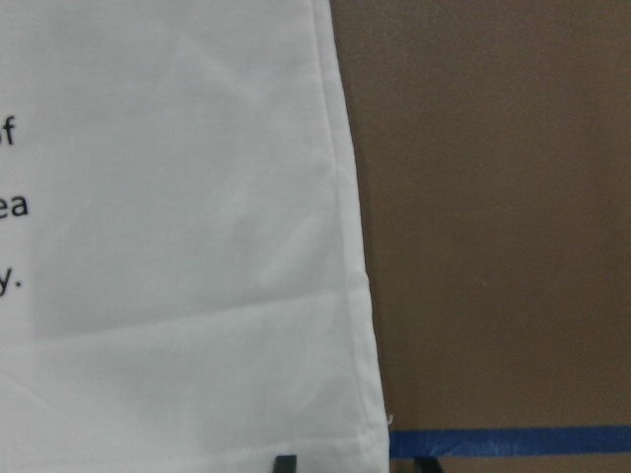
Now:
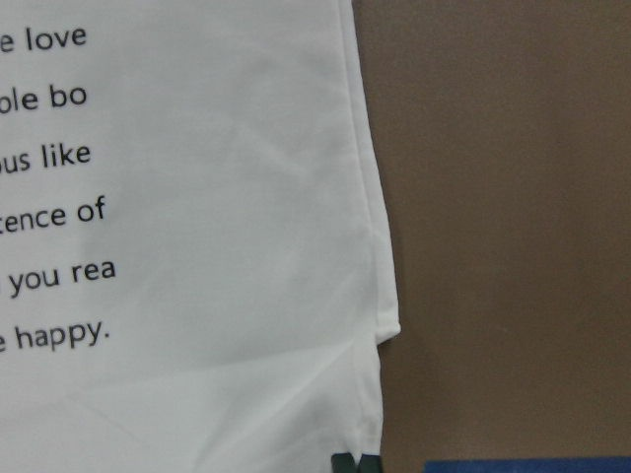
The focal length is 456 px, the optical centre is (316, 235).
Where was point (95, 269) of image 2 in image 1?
[3, 206]
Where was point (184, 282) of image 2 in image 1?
[112, 222]
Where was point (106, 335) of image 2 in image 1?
[18, 284]
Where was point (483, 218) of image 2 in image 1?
[464, 154]
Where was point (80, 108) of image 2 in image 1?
out of view
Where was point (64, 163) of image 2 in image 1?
out of view
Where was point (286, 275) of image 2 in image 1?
[234, 216]
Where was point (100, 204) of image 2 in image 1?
[8, 127]
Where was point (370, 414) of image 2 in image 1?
[329, 377]
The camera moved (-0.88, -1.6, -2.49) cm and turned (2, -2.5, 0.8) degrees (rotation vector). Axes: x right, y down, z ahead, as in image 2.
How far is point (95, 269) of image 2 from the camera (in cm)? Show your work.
In image 1: (3, 206)
Lens distortion: small
Without the rotation = (3, 206) rotated by (-2, 2.5, -0.8) degrees = (32, 227)
Disparity in x = 32 - 95 = -63 px
Pixels from centre = 32 - 316 = -284 px
Depth = (focal length · move right - pixels from centre · move ahead) / disparity = (456 · (-0.88) - (-284) · (-2.49)) / (-63) = (-401.28 - 707.16) / (-63) = -1108.44 / (-63) = 17.6 cm
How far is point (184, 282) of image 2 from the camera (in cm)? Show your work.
In image 1: (112, 222)
Lens distortion: small
Without the rotation = (112, 222) rotated by (-2, 2.5, -0.8) degrees = (135, 241)
Disparity in x = 135 - 184 = -49 px
Pixels from centre = 135 - 316 = -181 px
Depth = (focal length · move right - pixels from centre · move ahead) / disparity = (456 · (-0.88) - (-181) · (-2.49)) / (-49) = (-401.28 - 450.69) / (-49) = -851.97 / (-49) = 17.4 cm
